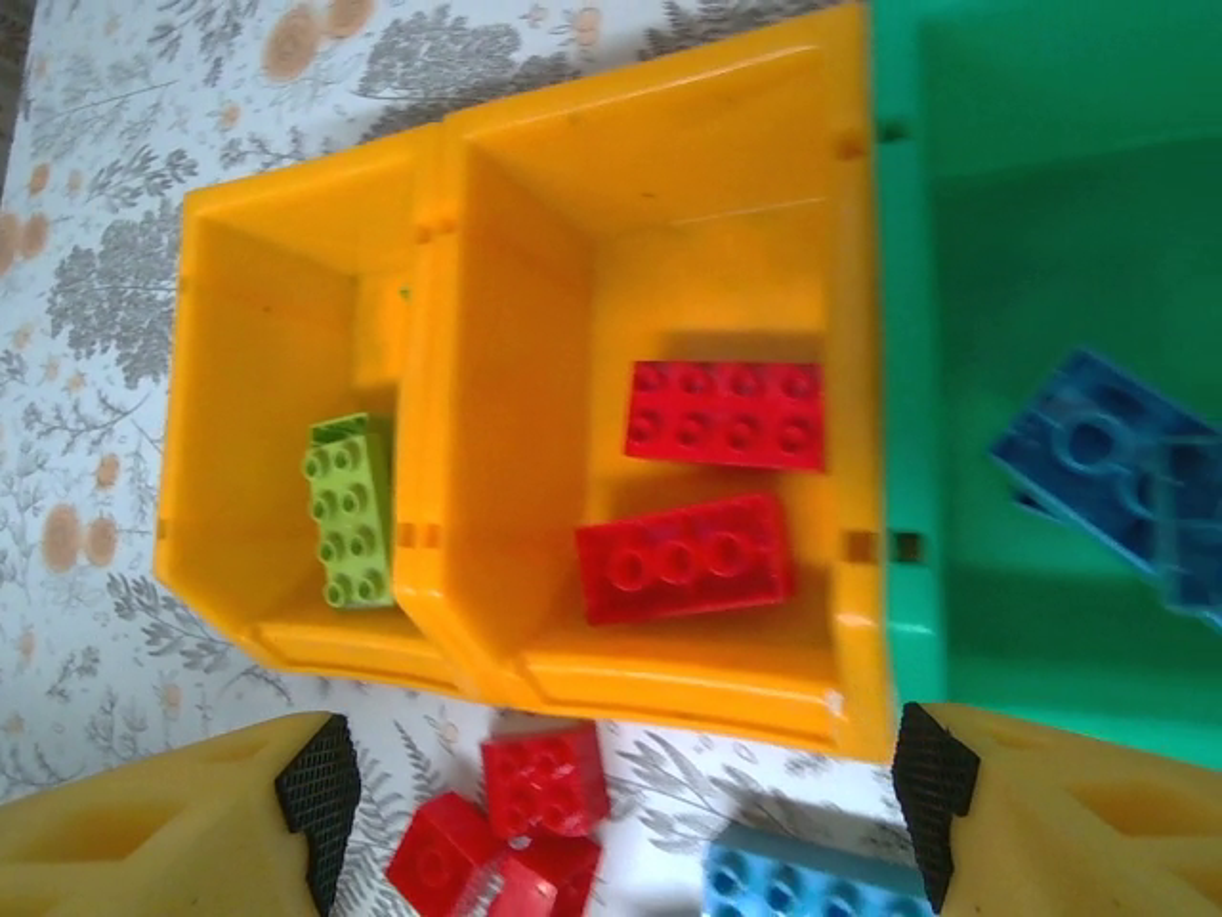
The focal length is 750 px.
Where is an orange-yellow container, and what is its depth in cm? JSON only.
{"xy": [663, 209], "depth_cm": 25.4}
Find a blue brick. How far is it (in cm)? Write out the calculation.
Location: (1079, 449)
Opposite edges: (1067, 518), (1149, 391)
Size in the image = √((1149 − 1067)² + (518 − 391)²) = 151 px
Physical size ≈ 3.2 cm
Distance from the camera = focal length × physical size / size in the image = 750 × 3.2 / 151 = 15.9 cm
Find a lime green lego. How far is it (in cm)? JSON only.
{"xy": [346, 467], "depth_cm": 27.3}
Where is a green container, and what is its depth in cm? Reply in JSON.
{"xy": [1051, 128], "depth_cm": 19.8}
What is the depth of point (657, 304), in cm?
26.5
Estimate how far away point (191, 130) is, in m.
0.410
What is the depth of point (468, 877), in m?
0.252
